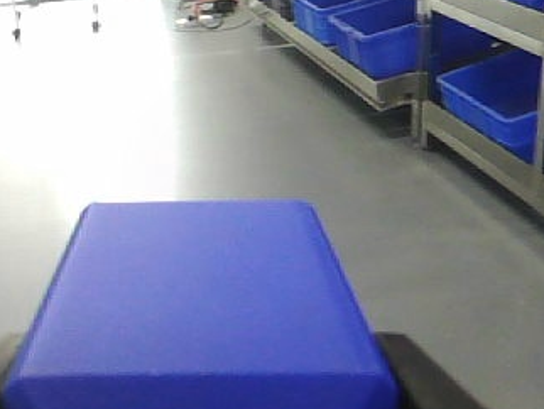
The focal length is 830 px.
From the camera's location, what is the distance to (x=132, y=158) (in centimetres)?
289.5

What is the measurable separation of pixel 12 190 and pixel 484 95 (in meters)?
1.55

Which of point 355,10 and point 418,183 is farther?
point 355,10

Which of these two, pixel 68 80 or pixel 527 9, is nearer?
pixel 527 9

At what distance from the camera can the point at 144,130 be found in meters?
3.12

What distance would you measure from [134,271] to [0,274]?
2.19 m

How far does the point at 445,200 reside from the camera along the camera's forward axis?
247.7 cm

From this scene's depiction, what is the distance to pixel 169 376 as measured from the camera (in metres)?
0.09

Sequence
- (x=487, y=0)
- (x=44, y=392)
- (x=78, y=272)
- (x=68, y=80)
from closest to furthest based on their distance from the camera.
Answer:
(x=44, y=392) < (x=78, y=272) < (x=487, y=0) < (x=68, y=80)

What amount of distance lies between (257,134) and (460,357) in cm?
142.2

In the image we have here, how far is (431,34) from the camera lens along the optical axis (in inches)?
106.47

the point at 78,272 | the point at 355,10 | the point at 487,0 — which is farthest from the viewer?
the point at 355,10

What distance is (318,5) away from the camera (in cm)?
354.8

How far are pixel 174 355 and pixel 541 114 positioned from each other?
219.2 cm

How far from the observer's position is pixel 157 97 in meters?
3.47

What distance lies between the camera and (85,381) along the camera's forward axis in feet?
0.30

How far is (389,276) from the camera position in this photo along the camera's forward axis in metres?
2.12

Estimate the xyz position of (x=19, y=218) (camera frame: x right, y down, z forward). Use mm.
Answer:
(-766, 44, 2484)

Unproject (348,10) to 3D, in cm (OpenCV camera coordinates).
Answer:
(28.4, -71.9, 310.6)

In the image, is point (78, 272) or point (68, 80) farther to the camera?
point (68, 80)

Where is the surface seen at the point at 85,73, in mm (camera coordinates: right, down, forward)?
(-876, -616, 3847)

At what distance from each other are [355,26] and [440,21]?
47.2cm

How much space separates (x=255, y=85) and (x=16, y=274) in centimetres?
163.6
